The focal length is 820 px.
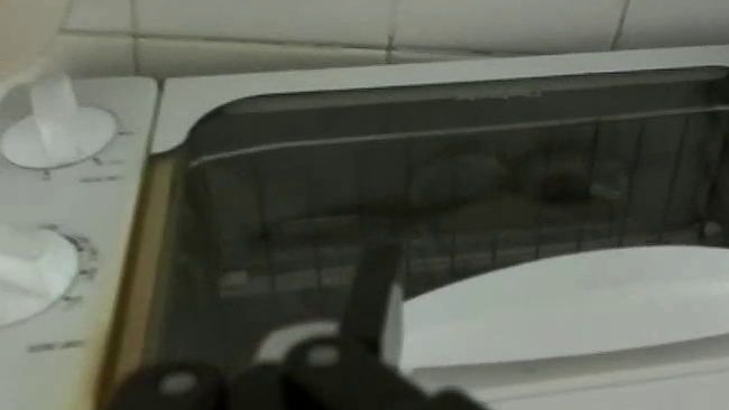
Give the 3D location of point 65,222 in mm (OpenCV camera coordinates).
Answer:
(-98, 6, 290)

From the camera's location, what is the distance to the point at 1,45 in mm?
322

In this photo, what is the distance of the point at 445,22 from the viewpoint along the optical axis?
0.383 m

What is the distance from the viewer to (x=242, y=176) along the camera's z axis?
341 millimetres

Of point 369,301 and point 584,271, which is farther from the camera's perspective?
point 584,271

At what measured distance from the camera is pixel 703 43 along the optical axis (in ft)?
1.314

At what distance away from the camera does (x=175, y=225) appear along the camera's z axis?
309 mm

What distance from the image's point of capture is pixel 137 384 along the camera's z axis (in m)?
0.112

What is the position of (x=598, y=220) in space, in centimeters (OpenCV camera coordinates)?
(11.8, 0.8, 40.6)

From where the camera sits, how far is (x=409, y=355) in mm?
225

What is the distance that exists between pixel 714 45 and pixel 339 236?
215mm

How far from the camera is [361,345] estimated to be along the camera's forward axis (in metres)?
0.122

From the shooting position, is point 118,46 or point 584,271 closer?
point 584,271

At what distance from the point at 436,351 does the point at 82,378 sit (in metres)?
0.098

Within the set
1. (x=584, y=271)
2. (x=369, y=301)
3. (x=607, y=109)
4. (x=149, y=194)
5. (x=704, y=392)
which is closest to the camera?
(x=369, y=301)

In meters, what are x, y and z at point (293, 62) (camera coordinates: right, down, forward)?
(-0.033, -0.067, 0.391)

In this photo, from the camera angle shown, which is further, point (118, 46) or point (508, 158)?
point (508, 158)

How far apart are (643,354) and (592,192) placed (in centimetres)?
16.6

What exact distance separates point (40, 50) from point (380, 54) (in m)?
0.148

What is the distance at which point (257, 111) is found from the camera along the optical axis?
0.349 m

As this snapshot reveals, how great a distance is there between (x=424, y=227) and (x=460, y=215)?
0.068 feet

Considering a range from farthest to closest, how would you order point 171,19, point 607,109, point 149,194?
point 171,19, point 607,109, point 149,194

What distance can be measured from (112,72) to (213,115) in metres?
0.070
